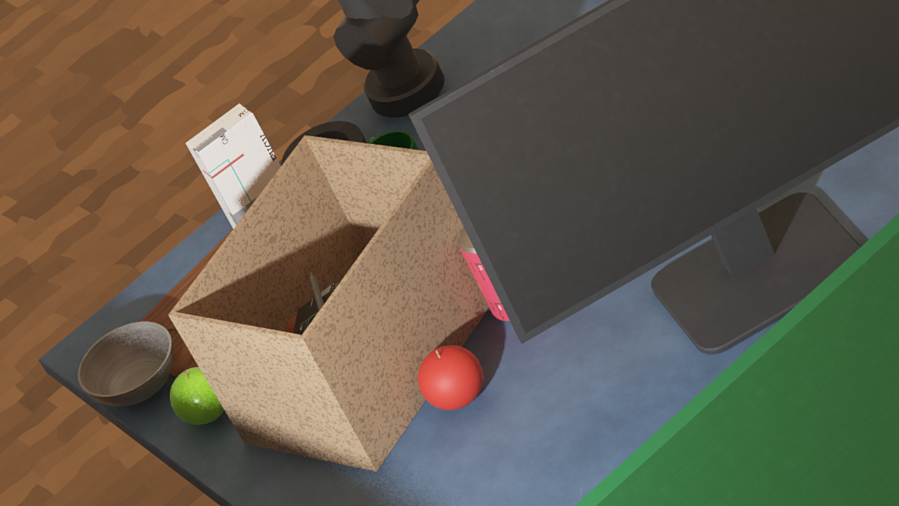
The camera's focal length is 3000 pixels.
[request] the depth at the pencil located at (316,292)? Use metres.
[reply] Around 3.47 metres.
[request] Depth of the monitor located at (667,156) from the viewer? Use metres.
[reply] Around 3.30 metres.
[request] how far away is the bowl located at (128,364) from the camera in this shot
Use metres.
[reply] Around 3.72 metres.
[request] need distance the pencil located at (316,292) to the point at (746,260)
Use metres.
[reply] Around 0.50 metres.
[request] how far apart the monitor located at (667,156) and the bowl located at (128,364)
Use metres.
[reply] Around 0.80 metres.
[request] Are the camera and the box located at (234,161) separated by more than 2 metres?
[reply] Yes.
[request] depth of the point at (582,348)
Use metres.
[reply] Around 3.46 metres.
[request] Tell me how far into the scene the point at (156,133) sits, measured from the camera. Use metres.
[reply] Around 5.62 metres.
